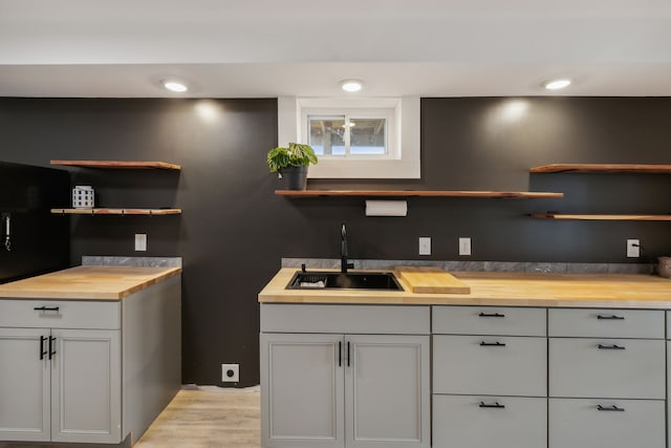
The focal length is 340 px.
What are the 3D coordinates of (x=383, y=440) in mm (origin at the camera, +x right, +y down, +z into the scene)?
(233, 1056, 1644)

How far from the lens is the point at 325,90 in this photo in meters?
2.14

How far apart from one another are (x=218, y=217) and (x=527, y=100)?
223 cm

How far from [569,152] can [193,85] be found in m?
2.46

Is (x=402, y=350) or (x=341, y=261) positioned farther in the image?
(x=341, y=261)

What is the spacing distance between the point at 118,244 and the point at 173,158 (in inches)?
27.8

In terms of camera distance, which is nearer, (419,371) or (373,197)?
(419,371)

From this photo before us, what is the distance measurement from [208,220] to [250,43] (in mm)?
1157

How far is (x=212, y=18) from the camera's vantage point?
1.77 metres

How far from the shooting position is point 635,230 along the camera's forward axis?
2215 millimetres

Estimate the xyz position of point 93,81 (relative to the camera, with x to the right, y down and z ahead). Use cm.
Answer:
(-145, -85, 201)

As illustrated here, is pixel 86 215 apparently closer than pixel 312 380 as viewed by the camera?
No

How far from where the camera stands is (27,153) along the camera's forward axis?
2320mm

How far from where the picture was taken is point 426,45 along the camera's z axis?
5.75ft

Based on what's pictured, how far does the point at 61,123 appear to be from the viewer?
2.31m

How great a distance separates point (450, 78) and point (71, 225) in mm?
2649

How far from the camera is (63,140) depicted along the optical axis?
231 centimetres

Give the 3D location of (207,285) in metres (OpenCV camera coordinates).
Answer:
(-0.89, 0.43, 2.33)

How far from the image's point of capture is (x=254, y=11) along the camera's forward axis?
5.70 ft

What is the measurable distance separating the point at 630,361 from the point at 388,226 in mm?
1399

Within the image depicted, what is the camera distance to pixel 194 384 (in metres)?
2.33
